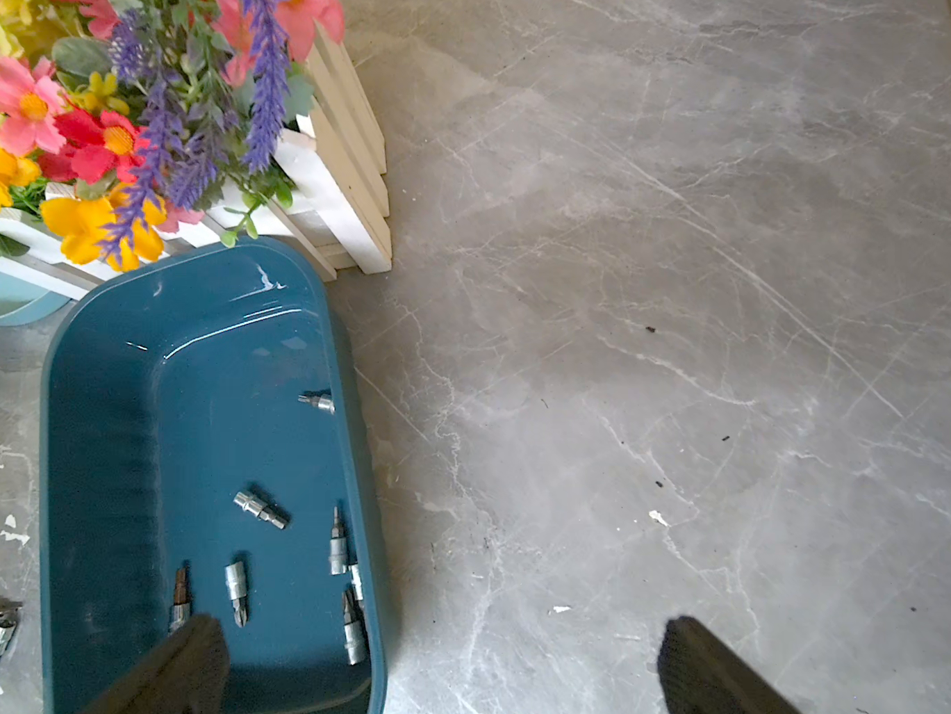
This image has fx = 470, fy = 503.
fingertip-to-glossy teal plastic storage box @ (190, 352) distance:
279 mm
